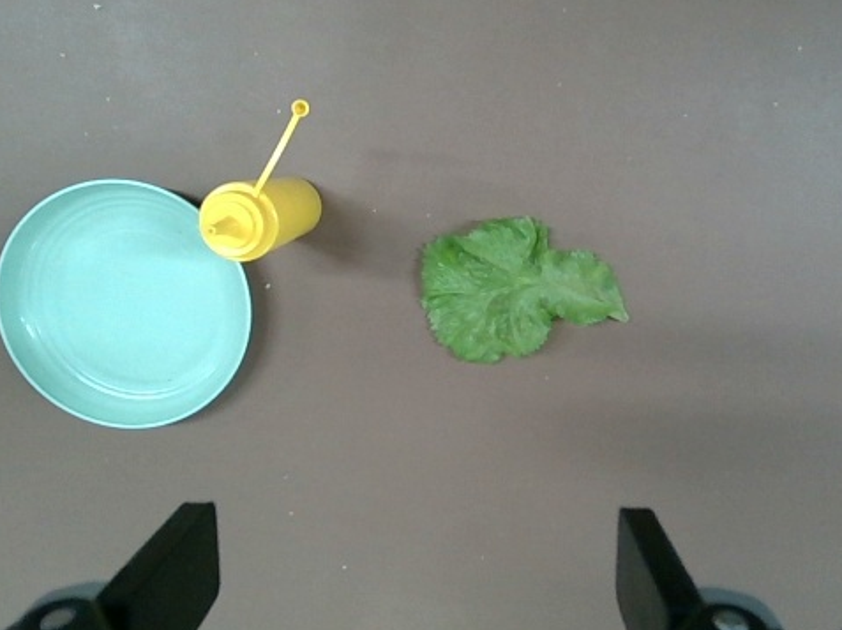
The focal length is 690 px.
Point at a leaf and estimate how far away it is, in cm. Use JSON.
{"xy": [496, 285], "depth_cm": 54.8}
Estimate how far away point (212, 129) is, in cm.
53.3
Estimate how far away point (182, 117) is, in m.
0.531
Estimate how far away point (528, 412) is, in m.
0.575
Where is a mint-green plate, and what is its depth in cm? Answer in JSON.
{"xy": [124, 320], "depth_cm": 55.0}
